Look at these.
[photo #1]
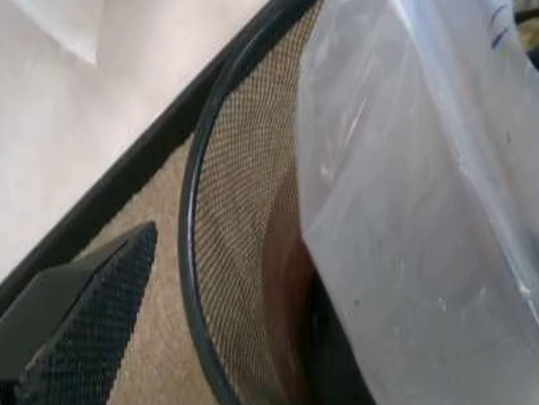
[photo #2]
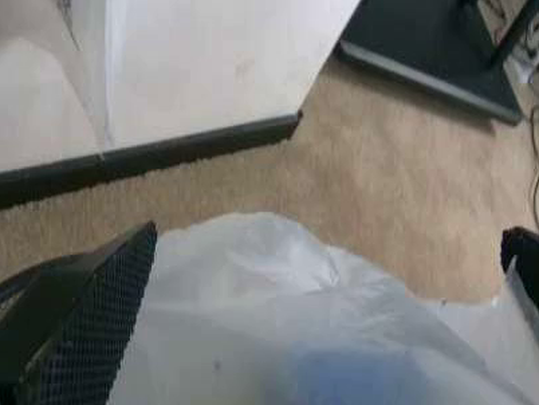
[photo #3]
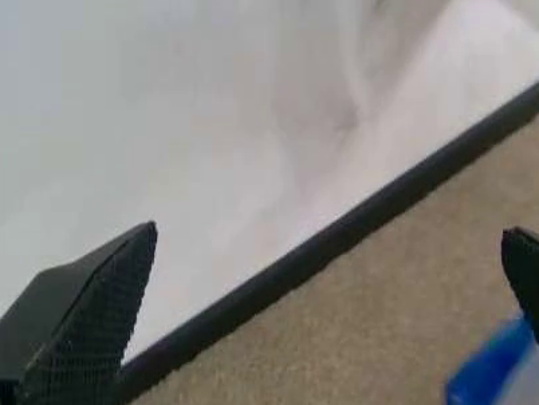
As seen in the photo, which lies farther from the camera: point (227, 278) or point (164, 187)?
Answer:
Of point (227, 278) and point (164, 187), the camera is farther from point (227, 278).
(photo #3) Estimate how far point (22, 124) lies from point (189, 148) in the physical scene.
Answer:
The real-world distance between point (189, 148) and point (22, 124) is approximately 4.7 inches.
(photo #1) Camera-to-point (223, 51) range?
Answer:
Point (223, 51) is at a depth of 21.5 inches.
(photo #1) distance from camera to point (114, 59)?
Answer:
Relative to the camera, point (114, 59) sits at a depth of 18.3 inches.
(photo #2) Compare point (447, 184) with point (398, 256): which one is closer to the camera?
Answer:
Of the two, point (447, 184) and point (398, 256), the one nearest the camera is point (398, 256).
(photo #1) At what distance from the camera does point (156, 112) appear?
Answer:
Relative to the camera, point (156, 112) sits at a depth of 21.0 inches.
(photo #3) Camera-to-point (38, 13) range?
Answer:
The camera sees point (38, 13) at a depth of 10.4 inches.
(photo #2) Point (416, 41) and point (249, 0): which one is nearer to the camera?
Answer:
Between point (416, 41) and point (249, 0), the one closer to the camera is point (249, 0).
